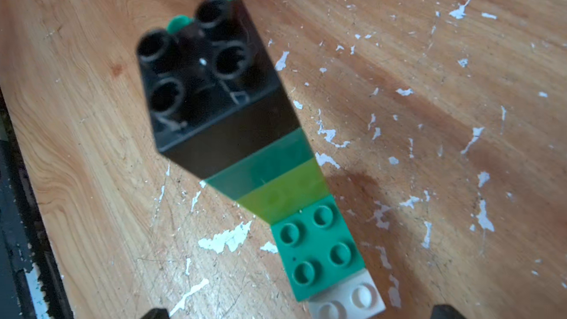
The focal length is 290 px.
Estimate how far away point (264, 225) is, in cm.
19.2
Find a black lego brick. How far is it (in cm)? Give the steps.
Pixel: (220, 109)
Edges: (150, 116), (270, 58)
Size in the image = √((270 - 150)² + (116 - 58)²) = 133 px
Physical size ≈ 2.8 cm
Distance = focal length · physical size / size in the image = 290 · 2.8 / 133 = 6.1 cm
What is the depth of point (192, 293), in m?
0.19
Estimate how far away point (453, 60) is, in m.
0.21
